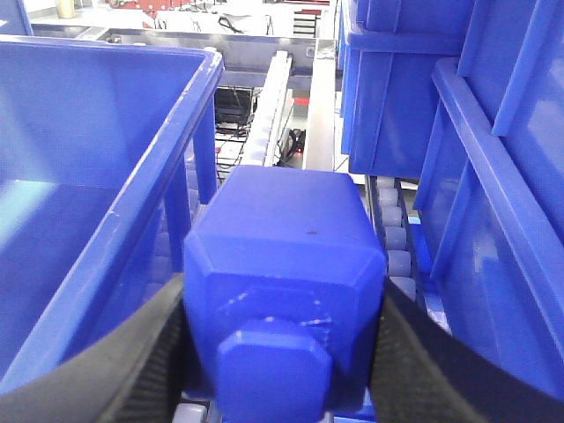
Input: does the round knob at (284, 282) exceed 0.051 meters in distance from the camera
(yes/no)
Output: yes
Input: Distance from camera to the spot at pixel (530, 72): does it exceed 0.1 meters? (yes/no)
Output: yes
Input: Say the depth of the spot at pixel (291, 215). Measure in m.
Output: 0.111 meters
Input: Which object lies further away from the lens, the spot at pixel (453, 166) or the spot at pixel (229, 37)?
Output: the spot at pixel (229, 37)
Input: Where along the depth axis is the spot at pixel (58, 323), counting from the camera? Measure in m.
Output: 0.181 meters
